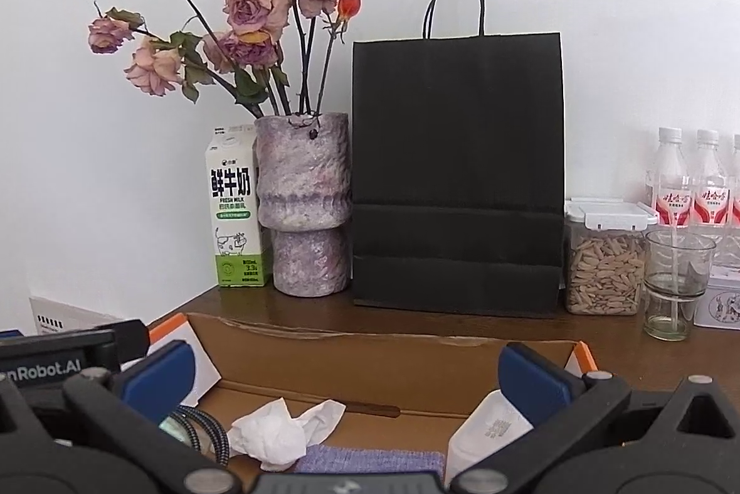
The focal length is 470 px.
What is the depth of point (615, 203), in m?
0.520
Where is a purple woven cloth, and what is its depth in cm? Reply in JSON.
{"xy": [321, 459], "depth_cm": 28.4}
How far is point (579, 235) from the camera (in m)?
0.482
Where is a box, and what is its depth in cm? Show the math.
Location: (241, 244)
Opposite edges: (229, 126), (245, 286)
Size in pixels = √((245 - 229)² + (286 - 126)²) = 161 px
Physical size ≈ 23.1 cm
Distance from the camera = focal length · physical size / size in pixels = 470 · 23.1 / 161 = 67.4 cm
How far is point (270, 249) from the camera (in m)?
0.685
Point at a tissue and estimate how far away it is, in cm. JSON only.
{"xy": [269, 434], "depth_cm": 29.0}
